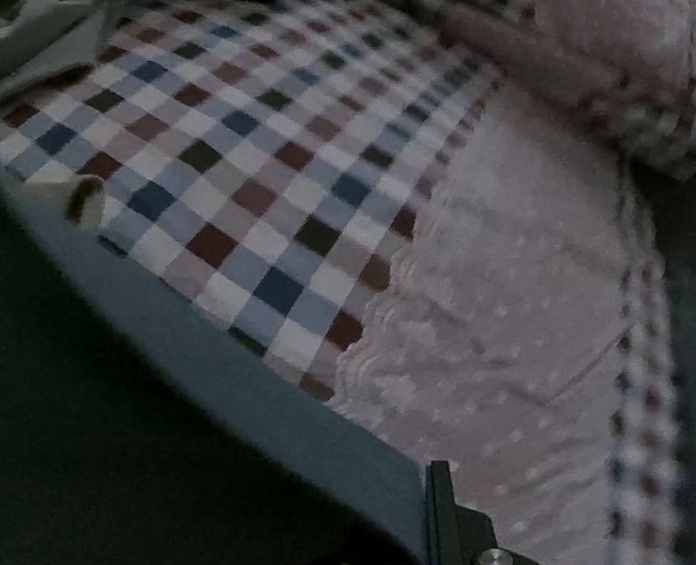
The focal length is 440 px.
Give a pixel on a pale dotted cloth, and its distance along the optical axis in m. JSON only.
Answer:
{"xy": [500, 366], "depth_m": 0.296}

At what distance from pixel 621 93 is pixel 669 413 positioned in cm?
45.3

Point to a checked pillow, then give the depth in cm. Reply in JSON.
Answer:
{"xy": [643, 66], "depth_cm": 46.7}

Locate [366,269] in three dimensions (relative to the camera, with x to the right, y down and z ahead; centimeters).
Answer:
(1.2, -0.8, 29.0)

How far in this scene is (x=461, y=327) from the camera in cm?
29.8

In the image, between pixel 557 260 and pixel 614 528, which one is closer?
pixel 614 528

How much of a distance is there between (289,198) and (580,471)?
0.967 ft

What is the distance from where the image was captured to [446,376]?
274mm

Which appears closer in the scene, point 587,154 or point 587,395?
point 587,395

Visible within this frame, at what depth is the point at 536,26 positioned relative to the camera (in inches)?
19.60

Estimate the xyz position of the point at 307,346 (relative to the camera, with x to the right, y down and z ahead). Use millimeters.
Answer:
(-23, 36, 250)

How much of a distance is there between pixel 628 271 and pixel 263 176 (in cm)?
43.2

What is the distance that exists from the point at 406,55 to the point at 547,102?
0.831 ft

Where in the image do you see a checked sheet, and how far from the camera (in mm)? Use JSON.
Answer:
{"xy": [257, 166], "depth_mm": 298}

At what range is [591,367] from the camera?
341 mm

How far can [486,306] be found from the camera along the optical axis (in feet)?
1.04

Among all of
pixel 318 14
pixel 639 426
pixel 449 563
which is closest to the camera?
pixel 449 563

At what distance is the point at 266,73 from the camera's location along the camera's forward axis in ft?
1.17

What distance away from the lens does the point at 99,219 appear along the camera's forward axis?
211mm

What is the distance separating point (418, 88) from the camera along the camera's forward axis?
0.44 metres
